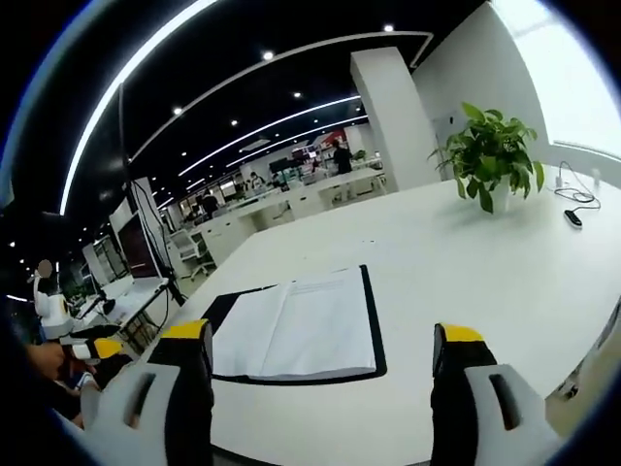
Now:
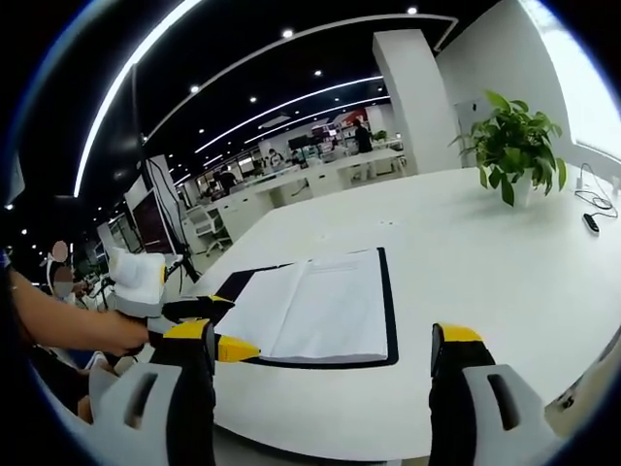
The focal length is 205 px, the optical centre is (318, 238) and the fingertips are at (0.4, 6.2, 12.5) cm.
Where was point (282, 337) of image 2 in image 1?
[270, 356]
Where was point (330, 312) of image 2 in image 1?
[316, 329]
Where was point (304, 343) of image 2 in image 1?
[292, 360]
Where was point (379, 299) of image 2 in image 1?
[364, 314]
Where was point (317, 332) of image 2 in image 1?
[305, 349]
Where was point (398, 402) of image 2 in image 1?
[390, 411]
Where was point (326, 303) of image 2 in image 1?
[312, 321]
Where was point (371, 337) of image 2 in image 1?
[359, 351]
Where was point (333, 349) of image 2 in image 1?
[321, 364]
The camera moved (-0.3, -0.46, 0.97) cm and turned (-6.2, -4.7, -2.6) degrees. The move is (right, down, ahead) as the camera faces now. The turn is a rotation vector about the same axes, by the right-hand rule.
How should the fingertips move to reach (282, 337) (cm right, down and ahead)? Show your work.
Same point in image 1: (270, 356)
Lens distortion: too large to triangulate
Estimated depth ≈ 32.7 cm
Right of the camera ≈ -6.3 cm
Down from the camera ≈ 17.4 cm
From the fingertips = (right, down, depth) - fingertips = (-6.3, 17.4, 32.7) - (0.4, 6.2, 12.5) = (-6.7, 11.2, 20.2) cm
Would the fingertips close on that exact spot? no
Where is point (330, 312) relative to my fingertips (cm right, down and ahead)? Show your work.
Same point in image 1: (316, 329)
Lens distortion: small
Without the rotation = (316, 329) rotated by (6.2, 4.7, 2.6) degrees = (329, 304)
Disparity in y = 304 - 312 = -8 px, too small to triangulate
Estimated depth ≈ 35.2 cm
Right of the camera ≈ 2.1 cm
Down from the camera ≈ 13.3 cm
From the fingertips = (right, down, depth) - fingertips = (2.1, 13.3, 35.2) - (0.4, 6.2, 12.5) = (1.7, 7.1, 22.7) cm
Would the fingertips close on that exact spot? no
